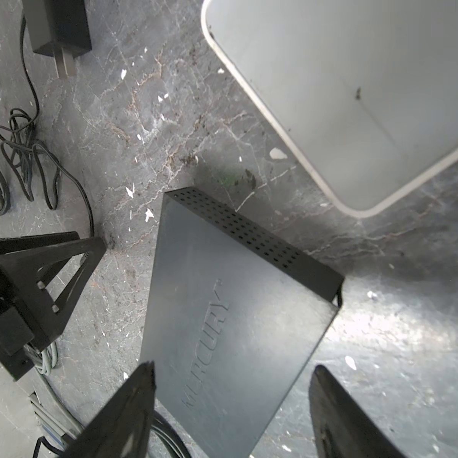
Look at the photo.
**Question:** If x were measured rightward from the left edge, which of the plug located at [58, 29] and the image centre would have the higher x, the centre or the object?
**Answer:** the centre

**Question:** If I nudge the plug horizontally to increase its separation from the gripper, does it move right or left?
**Answer:** left

